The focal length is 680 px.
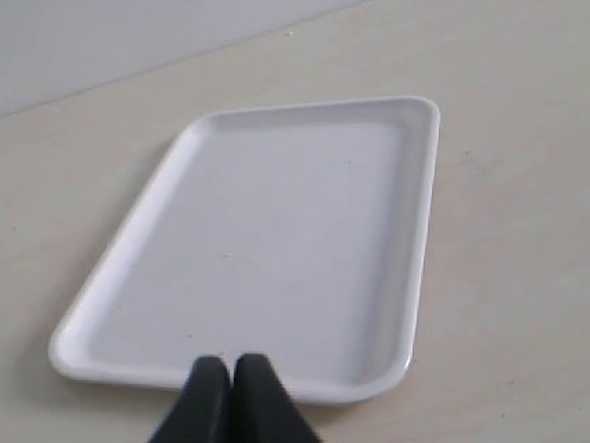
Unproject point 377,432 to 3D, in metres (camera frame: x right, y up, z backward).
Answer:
(0.035, -0.091, -0.296)

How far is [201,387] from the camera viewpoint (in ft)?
0.33

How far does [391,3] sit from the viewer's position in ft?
2.14

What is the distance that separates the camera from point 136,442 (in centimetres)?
31.7

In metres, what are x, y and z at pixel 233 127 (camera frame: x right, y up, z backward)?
(-0.048, 0.074, -0.527)

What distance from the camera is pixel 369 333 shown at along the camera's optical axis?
340mm

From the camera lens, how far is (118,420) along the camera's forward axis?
32.9 centimetres

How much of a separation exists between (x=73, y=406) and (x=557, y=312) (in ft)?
0.79

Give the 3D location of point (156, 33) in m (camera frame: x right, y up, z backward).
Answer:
(-0.133, 0.179, -0.640)

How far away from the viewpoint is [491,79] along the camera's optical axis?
50.4 centimetres

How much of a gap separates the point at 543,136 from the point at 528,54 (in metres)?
0.11

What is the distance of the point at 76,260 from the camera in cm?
44.0

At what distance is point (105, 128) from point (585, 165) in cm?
37.7

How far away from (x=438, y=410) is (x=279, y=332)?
90 mm

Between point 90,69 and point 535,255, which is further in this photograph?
point 90,69

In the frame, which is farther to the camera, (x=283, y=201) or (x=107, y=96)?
(x=107, y=96)

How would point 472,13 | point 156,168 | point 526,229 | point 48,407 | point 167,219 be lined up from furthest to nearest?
point 472,13 → point 156,168 → point 167,219 → point 526,229 → point 48,407

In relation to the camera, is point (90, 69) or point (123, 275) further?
point (90, 69)

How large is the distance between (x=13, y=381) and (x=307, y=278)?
6.81 inches

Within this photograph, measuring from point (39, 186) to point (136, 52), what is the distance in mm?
187

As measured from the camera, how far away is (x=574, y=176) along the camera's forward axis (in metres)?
0.40

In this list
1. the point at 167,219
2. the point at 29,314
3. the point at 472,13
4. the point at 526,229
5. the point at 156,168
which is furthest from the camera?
the point at 472,13

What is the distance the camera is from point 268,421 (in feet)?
0.30
